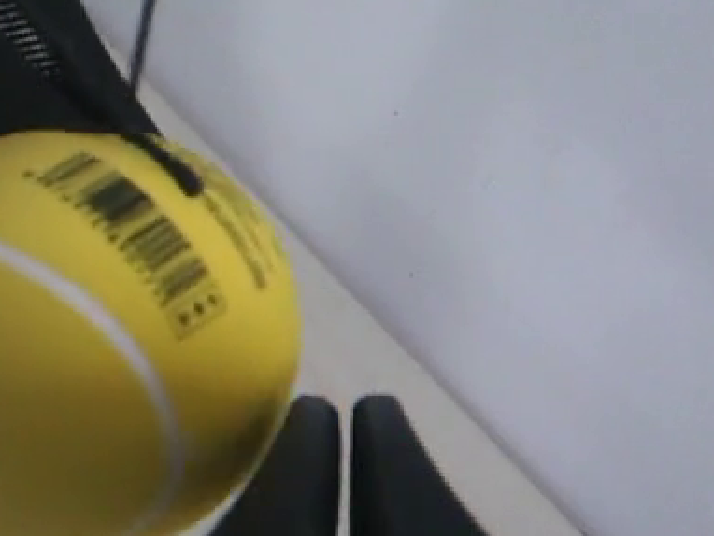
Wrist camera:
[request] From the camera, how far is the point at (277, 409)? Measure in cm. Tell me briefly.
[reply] Depth: 13.4 cm.
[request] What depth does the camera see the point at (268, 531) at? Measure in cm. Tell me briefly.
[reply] Maybe 8.4 cm.
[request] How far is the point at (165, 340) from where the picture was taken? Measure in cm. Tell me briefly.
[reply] It's about 11.7 cm away.
